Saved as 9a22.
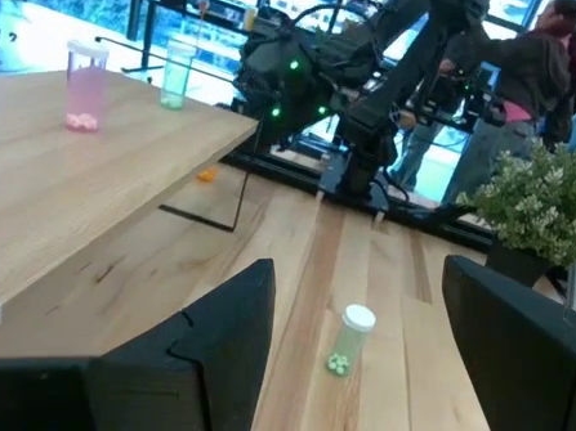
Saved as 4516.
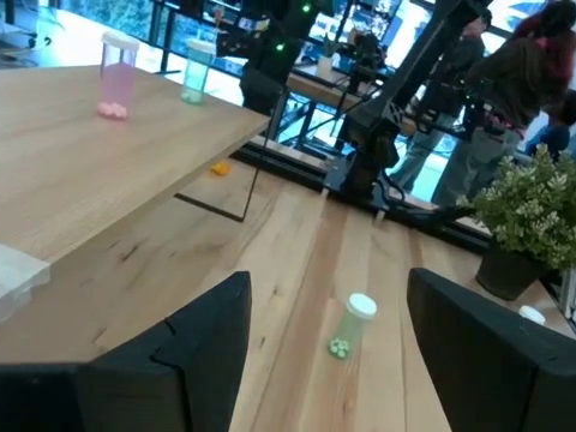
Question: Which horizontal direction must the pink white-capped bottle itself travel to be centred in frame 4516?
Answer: right

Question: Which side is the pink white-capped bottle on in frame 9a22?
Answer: left

